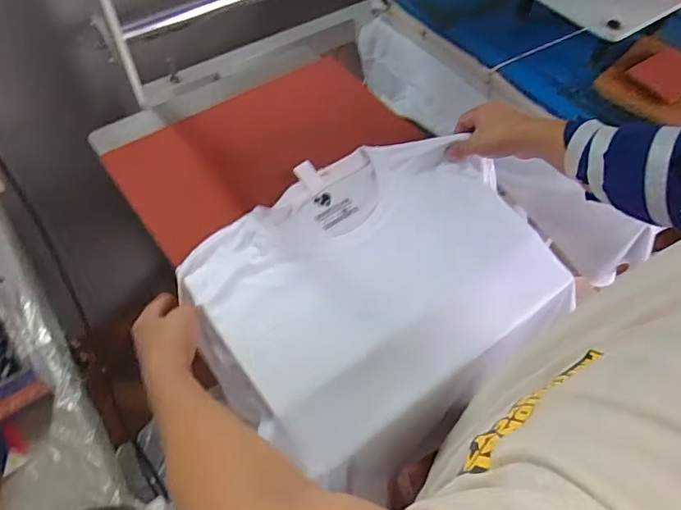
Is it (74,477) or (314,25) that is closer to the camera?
(74,477)

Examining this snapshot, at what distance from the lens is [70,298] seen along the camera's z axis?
138.0 cm

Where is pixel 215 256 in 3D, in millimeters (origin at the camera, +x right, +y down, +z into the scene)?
(-153, 2, 632)

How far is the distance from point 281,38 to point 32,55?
0.48 m

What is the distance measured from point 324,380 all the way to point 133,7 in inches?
30.20

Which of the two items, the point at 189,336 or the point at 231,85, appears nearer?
the point at 189,336

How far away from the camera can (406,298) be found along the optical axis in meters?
0.63

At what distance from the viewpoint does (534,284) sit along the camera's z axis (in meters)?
0.64

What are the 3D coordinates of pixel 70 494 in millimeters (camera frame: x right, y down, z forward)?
(-316, 281, 606)

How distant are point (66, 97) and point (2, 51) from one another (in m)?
0.14

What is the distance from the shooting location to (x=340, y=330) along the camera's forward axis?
0.59 m

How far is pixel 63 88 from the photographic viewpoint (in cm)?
104.2

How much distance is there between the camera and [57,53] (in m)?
0.98

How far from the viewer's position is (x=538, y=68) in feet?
2.57

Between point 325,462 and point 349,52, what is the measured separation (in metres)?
1.03

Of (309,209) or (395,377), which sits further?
(309,209)

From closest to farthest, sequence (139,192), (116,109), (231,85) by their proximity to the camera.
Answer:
(139,192), (231,85), (116,109)

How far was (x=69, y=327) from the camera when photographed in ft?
4.64

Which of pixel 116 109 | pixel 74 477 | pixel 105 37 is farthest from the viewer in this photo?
pixel 116 109

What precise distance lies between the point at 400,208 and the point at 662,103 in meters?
0.40

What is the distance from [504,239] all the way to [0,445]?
66.8cm

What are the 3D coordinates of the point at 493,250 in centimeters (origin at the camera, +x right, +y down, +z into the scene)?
(19.6, -0.6, 66.2)

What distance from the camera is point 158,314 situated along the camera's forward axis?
0.57 meters
